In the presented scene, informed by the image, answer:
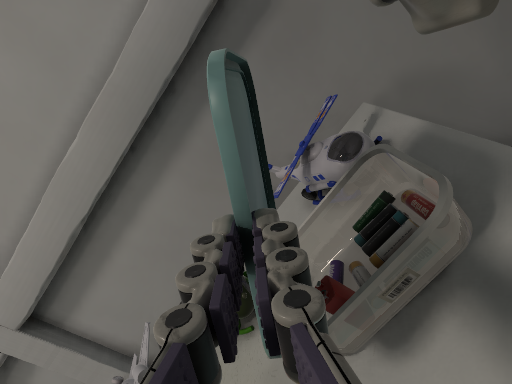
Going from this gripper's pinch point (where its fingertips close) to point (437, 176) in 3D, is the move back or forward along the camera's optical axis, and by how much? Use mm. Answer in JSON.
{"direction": "forward", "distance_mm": 67}

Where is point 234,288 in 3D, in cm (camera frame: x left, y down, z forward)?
(0.8, 3.6, 12.0)

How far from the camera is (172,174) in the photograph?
58.2 centimetres

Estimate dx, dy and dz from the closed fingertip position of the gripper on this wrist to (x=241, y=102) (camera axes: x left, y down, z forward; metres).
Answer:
(0.006, -0.087, 0.069)

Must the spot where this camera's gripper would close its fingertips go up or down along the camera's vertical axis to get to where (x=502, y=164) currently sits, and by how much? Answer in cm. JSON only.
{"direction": "up", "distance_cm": 4.7}

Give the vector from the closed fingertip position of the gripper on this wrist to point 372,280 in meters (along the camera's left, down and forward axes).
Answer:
(-0.082, 0.034, 0.066)

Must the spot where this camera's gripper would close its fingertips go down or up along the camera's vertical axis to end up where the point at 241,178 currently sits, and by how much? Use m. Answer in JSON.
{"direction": "up", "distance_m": 0.032}

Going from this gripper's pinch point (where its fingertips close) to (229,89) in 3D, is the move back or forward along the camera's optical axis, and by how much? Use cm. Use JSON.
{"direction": "forward", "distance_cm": 2.9}

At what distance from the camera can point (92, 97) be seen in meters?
0.52

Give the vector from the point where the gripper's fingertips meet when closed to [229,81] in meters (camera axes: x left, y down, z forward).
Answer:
(0.011, -0.089, 0.033)

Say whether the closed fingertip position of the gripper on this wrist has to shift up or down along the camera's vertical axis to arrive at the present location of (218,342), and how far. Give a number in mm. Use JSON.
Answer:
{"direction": "down", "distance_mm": 20}

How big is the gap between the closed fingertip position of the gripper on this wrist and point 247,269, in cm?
1.6

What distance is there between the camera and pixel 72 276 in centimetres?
64.8

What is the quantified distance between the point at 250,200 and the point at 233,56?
8.3 cm

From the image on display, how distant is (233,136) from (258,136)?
13.7cm

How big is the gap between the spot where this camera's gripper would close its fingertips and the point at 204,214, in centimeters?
48.0

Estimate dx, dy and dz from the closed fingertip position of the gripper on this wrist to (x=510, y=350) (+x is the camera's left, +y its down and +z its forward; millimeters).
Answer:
(-142, 60, 25)

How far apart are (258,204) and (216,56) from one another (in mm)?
111

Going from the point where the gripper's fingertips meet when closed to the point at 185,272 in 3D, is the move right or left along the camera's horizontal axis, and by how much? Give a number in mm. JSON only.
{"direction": "left", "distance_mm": 21}

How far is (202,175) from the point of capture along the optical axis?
1.926ft
